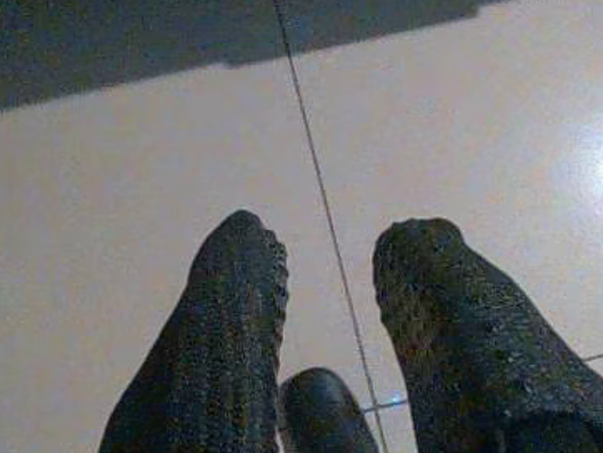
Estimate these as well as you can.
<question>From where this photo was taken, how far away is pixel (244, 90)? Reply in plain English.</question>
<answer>Maybe 69.5cm.</answer>
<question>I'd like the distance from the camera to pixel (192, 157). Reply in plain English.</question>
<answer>Looks like 68.5cm.</answer>
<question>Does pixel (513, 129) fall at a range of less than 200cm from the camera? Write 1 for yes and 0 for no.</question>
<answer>1</answer>
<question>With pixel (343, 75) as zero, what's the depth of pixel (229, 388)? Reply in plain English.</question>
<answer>Just about -63.0cm.</answer>
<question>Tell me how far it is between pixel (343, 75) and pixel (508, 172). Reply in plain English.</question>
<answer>Looks like 19.2cm.</answer>
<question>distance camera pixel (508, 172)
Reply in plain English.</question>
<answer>Maybe 68.2cm.</answer>
